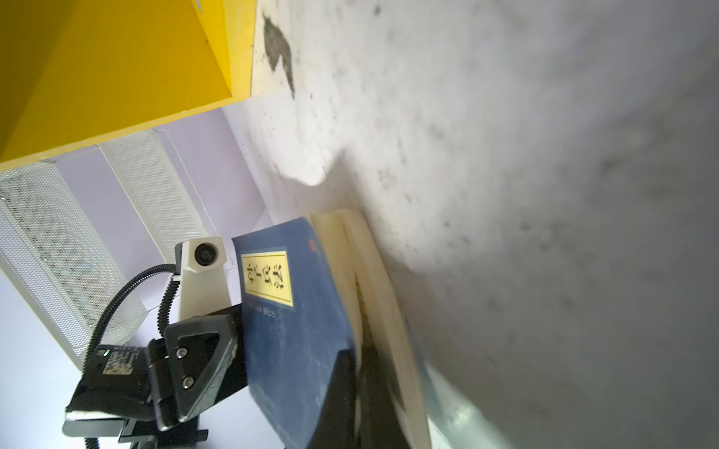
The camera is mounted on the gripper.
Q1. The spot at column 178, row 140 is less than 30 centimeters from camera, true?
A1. No

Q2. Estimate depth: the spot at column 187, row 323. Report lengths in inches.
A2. Depth: 7.7 inches.

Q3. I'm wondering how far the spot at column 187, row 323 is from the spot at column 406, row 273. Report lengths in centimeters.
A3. Around 19.6 centimeters, point to point.

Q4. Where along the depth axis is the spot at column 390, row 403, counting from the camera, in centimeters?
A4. 6.7 centimeters, roughly.

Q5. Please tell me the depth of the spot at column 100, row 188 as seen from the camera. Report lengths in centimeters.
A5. Maybe 48.9 centimeters.

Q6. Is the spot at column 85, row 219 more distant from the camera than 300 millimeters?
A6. Yes

